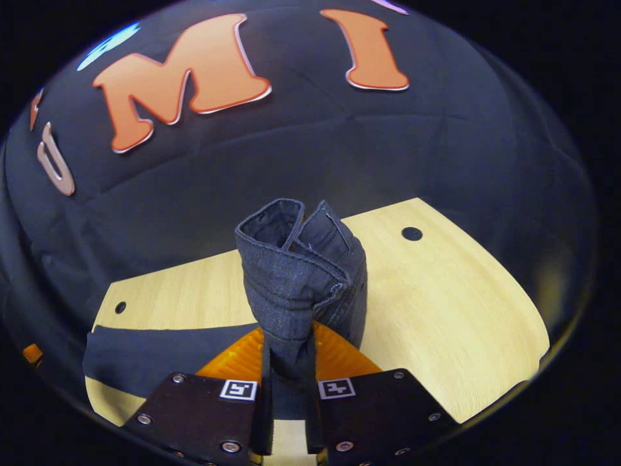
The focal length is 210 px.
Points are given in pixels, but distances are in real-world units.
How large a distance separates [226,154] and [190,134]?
0.302 feet

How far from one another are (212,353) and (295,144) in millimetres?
475

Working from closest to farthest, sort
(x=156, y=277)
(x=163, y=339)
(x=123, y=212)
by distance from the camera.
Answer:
(x=163, y=339) → (x=123, y=212) → (x=156, y=277)

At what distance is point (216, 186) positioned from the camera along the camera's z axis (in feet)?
1.351

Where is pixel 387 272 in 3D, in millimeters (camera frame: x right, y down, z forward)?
(159, 89, 399)

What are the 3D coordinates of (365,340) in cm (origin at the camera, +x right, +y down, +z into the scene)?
(9.1, 18.9, 27.8)

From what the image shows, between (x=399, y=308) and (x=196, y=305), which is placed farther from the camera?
(x=196, y=305)

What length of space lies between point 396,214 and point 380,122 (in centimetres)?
28.7

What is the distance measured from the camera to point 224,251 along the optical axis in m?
0.540

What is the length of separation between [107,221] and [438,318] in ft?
2.788

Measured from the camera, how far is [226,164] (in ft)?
1.253

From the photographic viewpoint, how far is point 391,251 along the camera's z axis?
0.449 metres

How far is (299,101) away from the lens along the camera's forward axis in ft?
1.077

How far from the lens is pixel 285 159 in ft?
1.336

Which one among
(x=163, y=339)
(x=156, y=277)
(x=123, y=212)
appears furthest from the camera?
(x=156, y=277)

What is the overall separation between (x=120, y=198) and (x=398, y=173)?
2.423ft

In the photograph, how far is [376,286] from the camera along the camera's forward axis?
1.220 ft

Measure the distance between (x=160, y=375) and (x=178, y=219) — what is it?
0.416 m

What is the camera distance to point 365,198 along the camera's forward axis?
53.3cm

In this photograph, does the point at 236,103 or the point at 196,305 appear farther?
the point at 196,305

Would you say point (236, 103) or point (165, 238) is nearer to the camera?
point (236, 103)

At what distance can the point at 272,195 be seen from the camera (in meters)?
0.460

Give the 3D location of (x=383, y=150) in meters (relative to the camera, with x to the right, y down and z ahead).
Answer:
(0.182, -0.224, 0.444)
